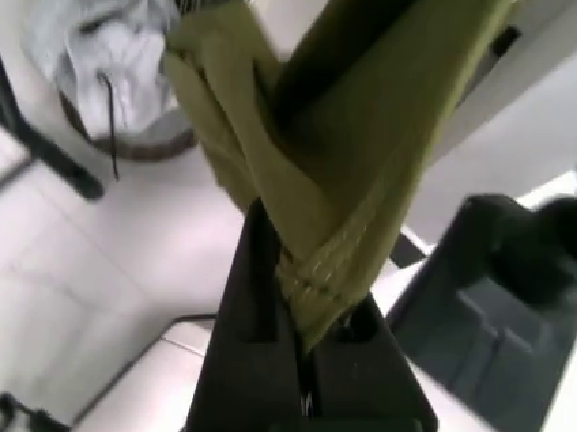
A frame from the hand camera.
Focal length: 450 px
Compute the depth of point column 64, row 103 in camera coordinates.
0.810 m
Estimate, in the real 3D scene, the distance from point column 173, row 352 to point column 513, row 356.
0.349 m
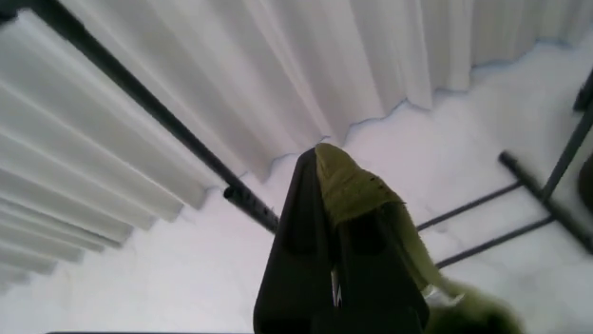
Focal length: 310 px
Compute the depth of point column 590, row 174 in camera coordinates.
0.891 m
Estimate, in the real 3D scene, the distance from point column 95, row 227 to point column 436, row 176.
1.609 m
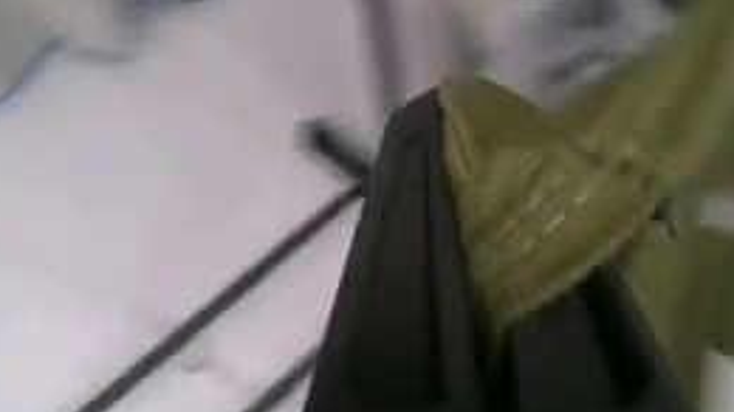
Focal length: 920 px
Compute the depth of point column 207, row 57 in camera coordinates.
1.397 m
Estimate, in the real 3D scene, the distance from point column 69, row 229 to point column 337, row 97.
0.415 m
